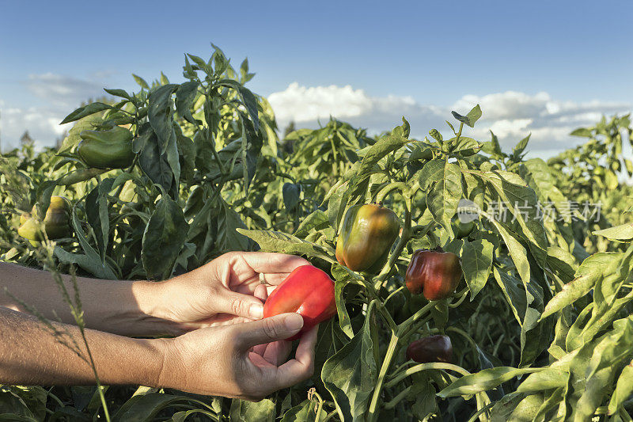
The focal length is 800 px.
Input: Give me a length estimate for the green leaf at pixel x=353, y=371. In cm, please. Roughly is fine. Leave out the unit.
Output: 13
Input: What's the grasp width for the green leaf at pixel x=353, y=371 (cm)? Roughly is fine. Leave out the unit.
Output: 6
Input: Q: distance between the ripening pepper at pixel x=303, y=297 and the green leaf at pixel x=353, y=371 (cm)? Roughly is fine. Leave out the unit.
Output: 11
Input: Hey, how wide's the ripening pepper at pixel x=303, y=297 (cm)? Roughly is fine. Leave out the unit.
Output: 7
